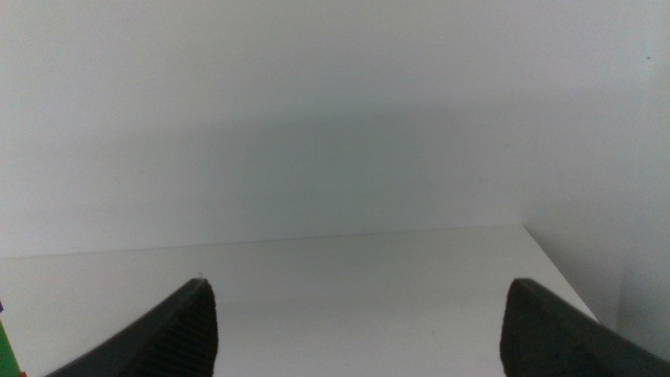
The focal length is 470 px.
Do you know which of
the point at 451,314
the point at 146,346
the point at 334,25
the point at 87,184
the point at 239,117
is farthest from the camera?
the point at 87,184

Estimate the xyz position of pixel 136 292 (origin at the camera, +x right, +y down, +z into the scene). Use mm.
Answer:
(-231, 123, 574)

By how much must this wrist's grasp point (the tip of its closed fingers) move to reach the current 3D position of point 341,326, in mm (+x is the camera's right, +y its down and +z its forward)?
(6, 103, 353)

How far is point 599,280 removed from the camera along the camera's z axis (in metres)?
0.67

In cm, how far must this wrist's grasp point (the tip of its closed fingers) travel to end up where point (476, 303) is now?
40.5

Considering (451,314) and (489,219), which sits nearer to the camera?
(451,314)

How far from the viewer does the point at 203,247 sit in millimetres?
678

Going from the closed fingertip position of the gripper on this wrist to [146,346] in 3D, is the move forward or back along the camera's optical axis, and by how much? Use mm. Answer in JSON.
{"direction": "back", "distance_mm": 34}

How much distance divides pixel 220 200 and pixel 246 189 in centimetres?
4.1

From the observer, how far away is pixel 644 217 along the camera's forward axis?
61.5 cm

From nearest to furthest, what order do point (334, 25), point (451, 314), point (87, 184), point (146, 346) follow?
point (146, 346)
point (451, 314)
point (334, 25)
point (87, 184)

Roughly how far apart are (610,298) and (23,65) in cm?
85.6

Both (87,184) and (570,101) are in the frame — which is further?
(87,184)

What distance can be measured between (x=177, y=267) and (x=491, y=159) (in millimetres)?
437

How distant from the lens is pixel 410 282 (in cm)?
53.9

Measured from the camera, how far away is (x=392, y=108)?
60.5cm

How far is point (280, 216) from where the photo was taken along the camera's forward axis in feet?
2.17

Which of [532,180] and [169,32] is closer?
[169,32]

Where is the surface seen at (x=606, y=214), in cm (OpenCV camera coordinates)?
(37.3, 3.1, 63.6)

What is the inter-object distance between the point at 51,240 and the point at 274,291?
37.0 cm

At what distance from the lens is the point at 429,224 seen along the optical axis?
0.66 meters

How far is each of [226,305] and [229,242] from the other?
0.16 metres

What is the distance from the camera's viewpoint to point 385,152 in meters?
0.62

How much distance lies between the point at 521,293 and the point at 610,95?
58.7 centimetres

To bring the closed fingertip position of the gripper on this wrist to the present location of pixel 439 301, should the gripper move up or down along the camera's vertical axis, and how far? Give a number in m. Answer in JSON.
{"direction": "down", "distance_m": 0.083}

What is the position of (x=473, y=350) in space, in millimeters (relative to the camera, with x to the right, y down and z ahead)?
(128, 140, 418)

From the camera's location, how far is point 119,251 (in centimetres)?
69.1
